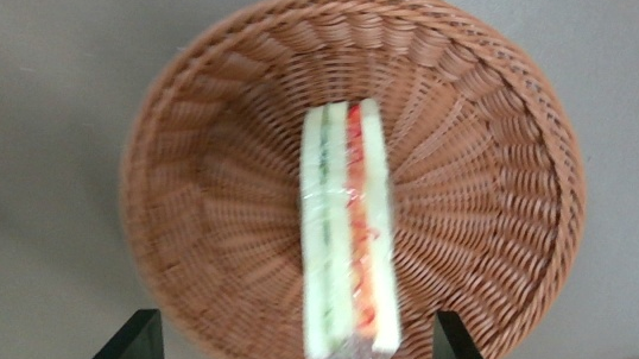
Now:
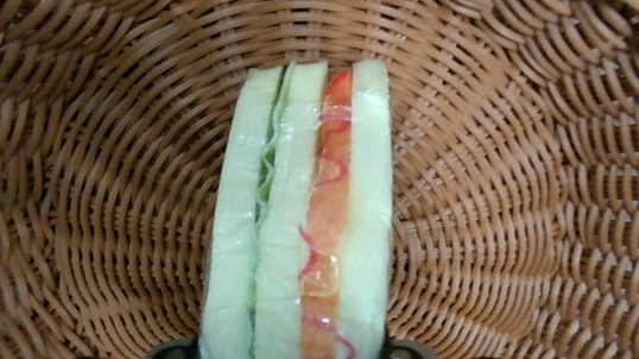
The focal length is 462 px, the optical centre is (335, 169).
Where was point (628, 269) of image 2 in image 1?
[532, 206]
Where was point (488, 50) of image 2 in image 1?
[441, 83]
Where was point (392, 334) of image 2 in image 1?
[398, 253]
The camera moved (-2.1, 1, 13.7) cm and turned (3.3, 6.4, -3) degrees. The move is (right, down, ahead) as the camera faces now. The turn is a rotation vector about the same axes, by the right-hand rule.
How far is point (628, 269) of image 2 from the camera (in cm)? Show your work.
Match in image 1: (532, 206)
Lens distortion: small
With the camera's turn undone = (532, 206) rotated by (-3.3, -6.4, 3) degrees = (472, 240)
Shift in x = 472 - 628 = -156 px
Pixels from centre = 472 - 335 = 137 px
Depth = (focal length × move right - pixels from centre × move ahead) / shift = (462 × (-2.1) - 137 × 13.7) / (-156) = (-970.2 - 1876.9) / (-156) = -2847.1 / (-156) = 18.3 cm
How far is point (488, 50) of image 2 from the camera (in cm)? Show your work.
Match in image 1: (441, 83)
Lens distortion: small
With the camera's turn undone = (441, 83) rotated by (-3.3, -6.4, 3) degrees = (391, 116)
Shift in x = 391 - 488 = -97 px
Pixels from centre = 391 - 335 = 56 px
Depth = (focal length × move right - pixels from centre × move ahead) / shift = (462 × (-2.1) - 56 × 13.7) / (-97) = (-970.2 - 767.2) / (-97) = -1737.4 / (-97) = 17.9 cm
